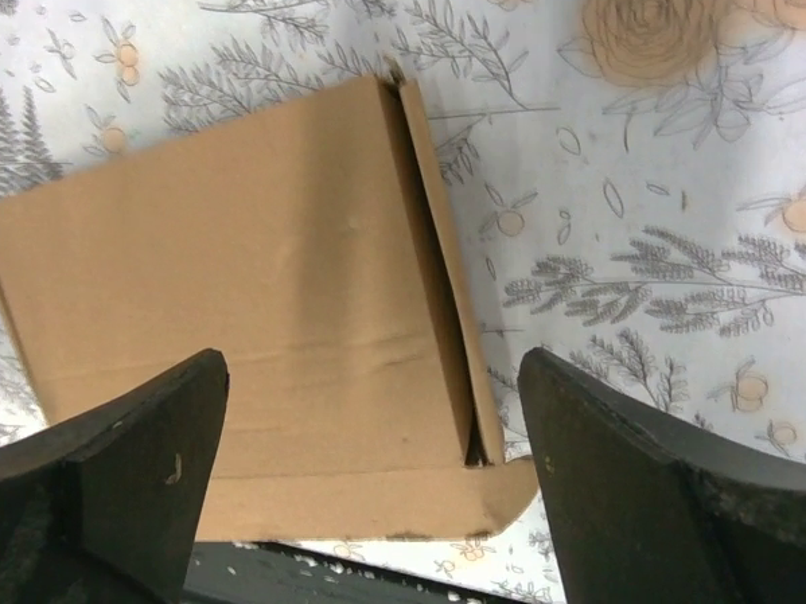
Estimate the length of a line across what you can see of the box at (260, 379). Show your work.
True size ≈ 15.9 cm
Endpoints: (187, 137), (308, 539)
Apparent size = √((308 − 187)² + (539 − 137)²) = 420 px
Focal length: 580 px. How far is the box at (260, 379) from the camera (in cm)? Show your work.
Depth = focal length × true size / apparent size = 580 × 15.9 / 420 = 22.0 cm
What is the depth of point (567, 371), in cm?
11.9
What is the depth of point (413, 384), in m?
0.20
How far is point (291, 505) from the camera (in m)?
0.23
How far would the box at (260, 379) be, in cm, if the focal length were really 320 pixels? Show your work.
Depth = focal length × true size / apparent size = 320 × 15.9 / 420 = 12.1 cm
